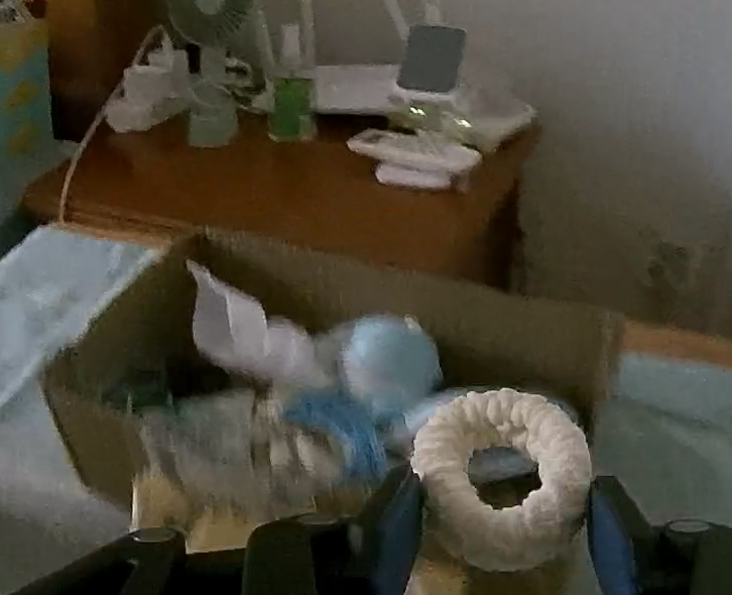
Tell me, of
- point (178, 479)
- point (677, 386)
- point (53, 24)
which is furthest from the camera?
point (53, 24)

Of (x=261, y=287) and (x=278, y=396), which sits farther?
(x=261, y=287)

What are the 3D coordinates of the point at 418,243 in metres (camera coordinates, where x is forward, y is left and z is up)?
(0.642, -0.045, 0.046)

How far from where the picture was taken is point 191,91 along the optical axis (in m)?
0.90

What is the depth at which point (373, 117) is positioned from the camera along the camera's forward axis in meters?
0.88

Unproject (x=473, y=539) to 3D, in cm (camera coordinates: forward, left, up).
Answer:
(12.0, -1.7, -4.0)

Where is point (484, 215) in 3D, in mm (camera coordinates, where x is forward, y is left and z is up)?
(694, -110, 77)

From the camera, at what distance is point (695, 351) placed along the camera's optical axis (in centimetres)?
41.1

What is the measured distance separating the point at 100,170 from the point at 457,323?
561 mm

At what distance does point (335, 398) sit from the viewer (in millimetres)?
321

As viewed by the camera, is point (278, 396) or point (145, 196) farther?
point (145, 196)

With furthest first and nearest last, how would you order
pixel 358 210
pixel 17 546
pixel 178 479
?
pixel 358 210, pixel 17 546, pixel 178 479

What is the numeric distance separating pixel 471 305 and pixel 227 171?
48.0cm

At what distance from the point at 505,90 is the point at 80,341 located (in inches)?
27.29

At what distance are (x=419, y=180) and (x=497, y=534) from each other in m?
0.63

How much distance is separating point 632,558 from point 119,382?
0.959ft

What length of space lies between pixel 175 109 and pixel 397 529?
2.821ft

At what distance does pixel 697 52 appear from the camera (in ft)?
2.61

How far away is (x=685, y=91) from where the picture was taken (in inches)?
32.50

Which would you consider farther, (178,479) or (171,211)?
(171,211)

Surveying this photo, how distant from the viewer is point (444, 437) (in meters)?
0.13

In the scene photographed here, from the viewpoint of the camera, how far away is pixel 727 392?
37.3 centimetres

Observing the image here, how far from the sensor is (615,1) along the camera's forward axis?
0.81 m
